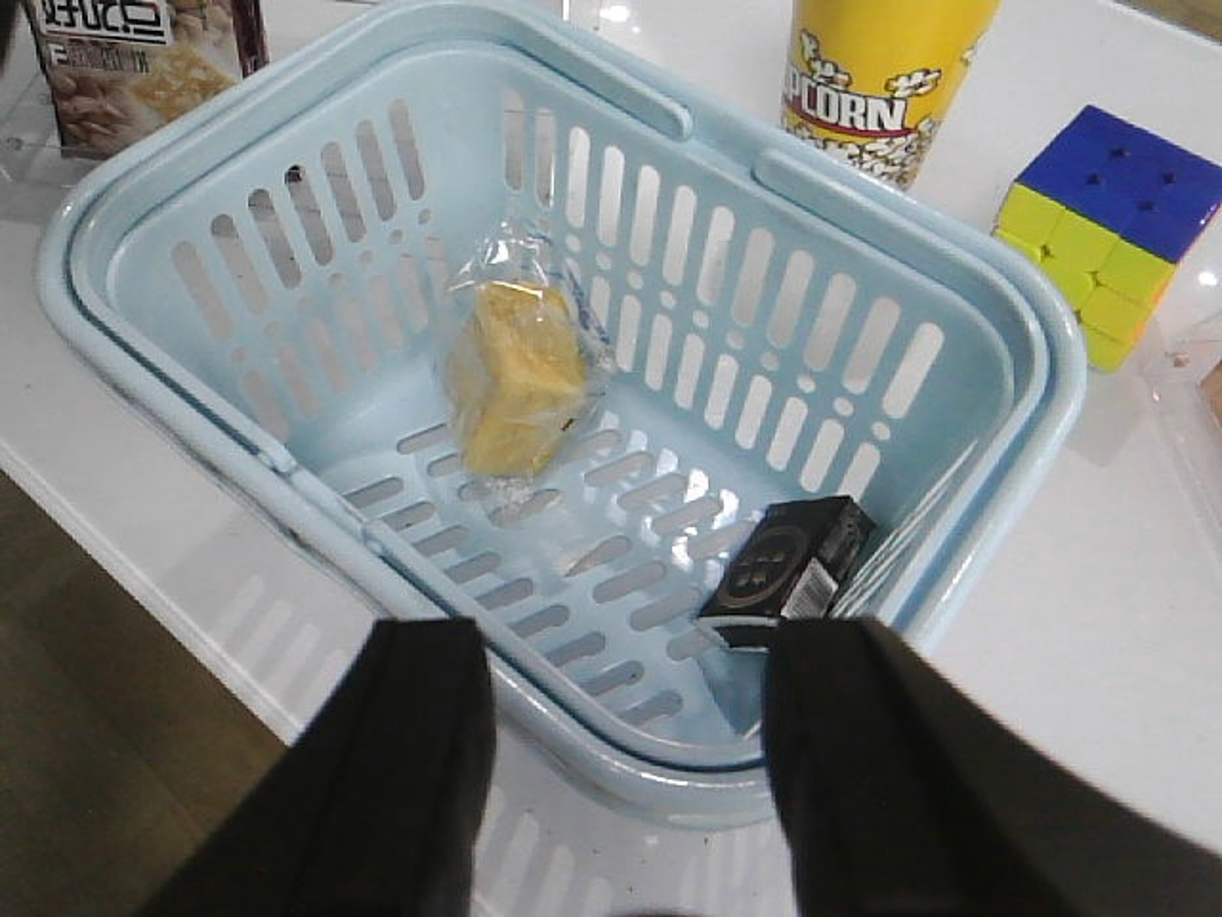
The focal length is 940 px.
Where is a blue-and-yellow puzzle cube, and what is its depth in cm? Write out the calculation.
Pixel: (1110, 209)
Endpoints: (1017, 181), (1170, 274)
Apparent span = √((1170 − 1017)² + (274 − 181)²) = 179 px
Physical span ≈ 8.6 cm
Depth = focal length × physical span / apparent span = 940 × 8.6 / 179 = 45.2 cm
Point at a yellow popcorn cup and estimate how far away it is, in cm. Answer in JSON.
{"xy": [875, 71], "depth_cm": 49.4}
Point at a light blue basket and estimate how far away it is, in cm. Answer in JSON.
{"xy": [821, 339], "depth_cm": 39.3}
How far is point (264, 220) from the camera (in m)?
0.401
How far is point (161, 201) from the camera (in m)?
0.345
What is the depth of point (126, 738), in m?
1.211
